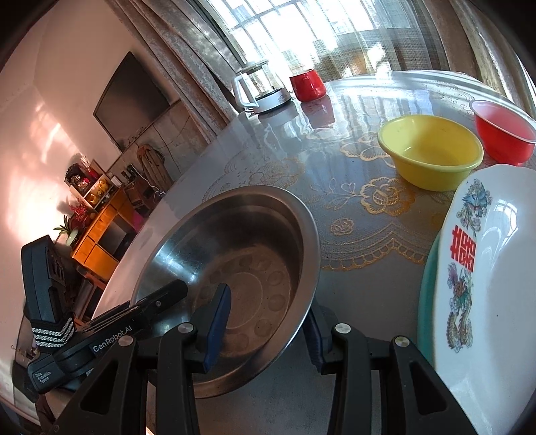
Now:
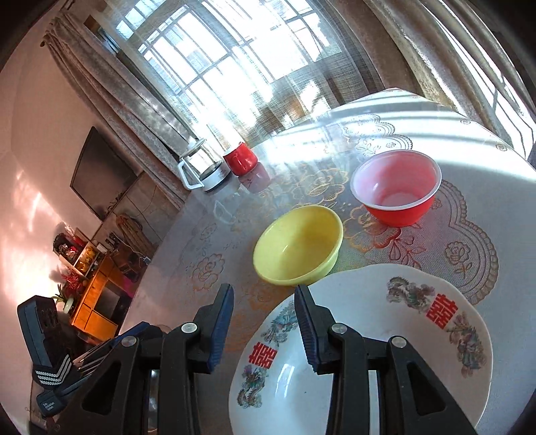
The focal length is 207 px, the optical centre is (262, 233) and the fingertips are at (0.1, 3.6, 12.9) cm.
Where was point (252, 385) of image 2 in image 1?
[461, 302]
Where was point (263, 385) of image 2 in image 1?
[471, 302]
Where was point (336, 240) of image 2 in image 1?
[476, 149]
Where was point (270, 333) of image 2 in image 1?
[465, 215]
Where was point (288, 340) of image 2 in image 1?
[482, 229]
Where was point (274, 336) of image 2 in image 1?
[469, 220]
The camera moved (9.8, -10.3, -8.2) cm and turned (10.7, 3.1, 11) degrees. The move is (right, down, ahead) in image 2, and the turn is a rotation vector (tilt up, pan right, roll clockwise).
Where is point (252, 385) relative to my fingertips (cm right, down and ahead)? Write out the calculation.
In image 1: (461, 302)
Lens distortion: too large to triangulate
Estimated depth: about 13.7 cm
Right of the camera: about -0.9 cm
Down from the camera: about 12.6 cm
From the fingertips = (right, down, depth) - fingertips = (-0.9, 12.6, 13.7) - (0.1, 3.6, 12.9) = (-1.0, 9.0, 0.8) cm
Would the fingertips close on that exact spot? no
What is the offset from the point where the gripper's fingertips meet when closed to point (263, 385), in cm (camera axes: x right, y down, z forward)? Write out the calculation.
In image 1: (471, 302)
Lens distortion: too large to triangulate
Estimated depth: about 13.7 cm
Right of the camera: about 0.0 cm
Down from the camera: about 12.6 cm
From the fingertips = (right, down, depth) - fingertips = (0.0, 12.6, 13.7) - (0.1, 3.6, 12.9) = (-0.1, 9.0, 0.8) cm
Would the fingertips close on that exact spot? no
